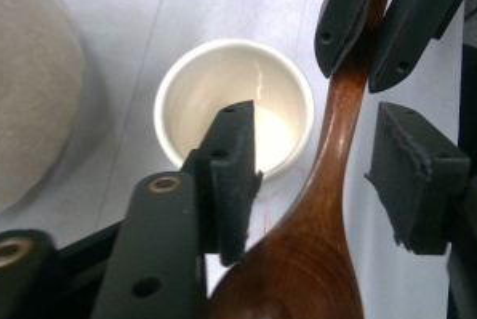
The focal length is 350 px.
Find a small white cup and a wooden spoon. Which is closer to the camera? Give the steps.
Small white cup: pixel (231, 71), depth ≈ 15.4 cm
Wooden spoon: pixel (285, 303), depth ≈ 7.4 cm
Compare the depths: 7.4 < 15.4
Answer: wooden spoon
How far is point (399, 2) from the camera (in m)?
0.091
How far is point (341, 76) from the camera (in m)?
0.105
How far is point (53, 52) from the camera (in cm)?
15.8
